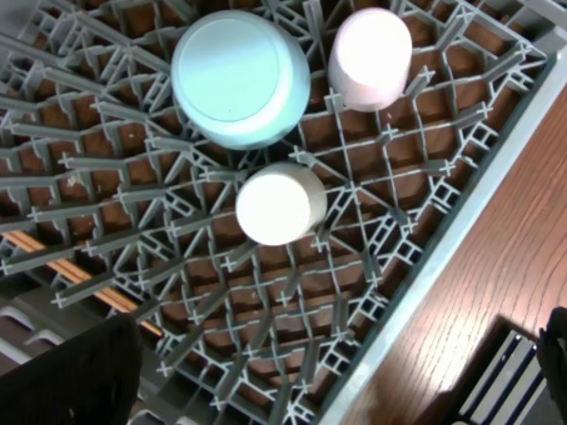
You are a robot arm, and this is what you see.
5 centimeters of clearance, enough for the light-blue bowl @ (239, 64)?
nope
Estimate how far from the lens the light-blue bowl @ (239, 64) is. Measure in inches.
12.5 inches
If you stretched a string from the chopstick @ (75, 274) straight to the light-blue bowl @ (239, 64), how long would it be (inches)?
11.1 inches
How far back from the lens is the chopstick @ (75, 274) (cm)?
41.4 centimeters
